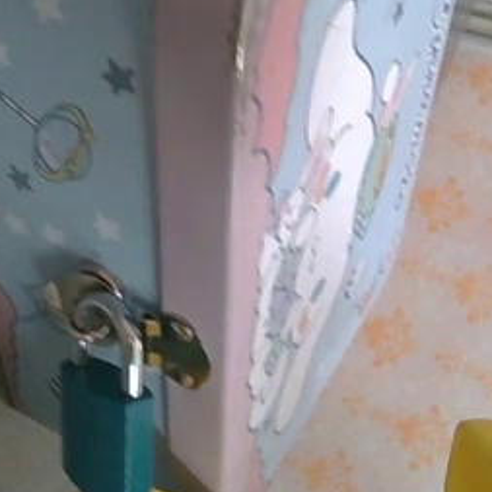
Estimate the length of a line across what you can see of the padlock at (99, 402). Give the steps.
Physical size ≈ 1.9 cm
Opposite edges: (61, 402), (152, 402)
Apparent size = 152 - 61 = 91 px
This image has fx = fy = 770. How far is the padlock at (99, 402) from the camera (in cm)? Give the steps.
Distance = focal length * physical size / apparent size = 770 * 1.9 / 91 = 16.1 cm
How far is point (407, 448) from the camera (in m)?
0.69
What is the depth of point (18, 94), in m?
0.14
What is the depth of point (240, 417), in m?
0.17
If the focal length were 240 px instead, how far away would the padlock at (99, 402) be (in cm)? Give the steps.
Distance = focal length * physical size / apparent size = 240 * 1.9 / 91 = 5.0 cm
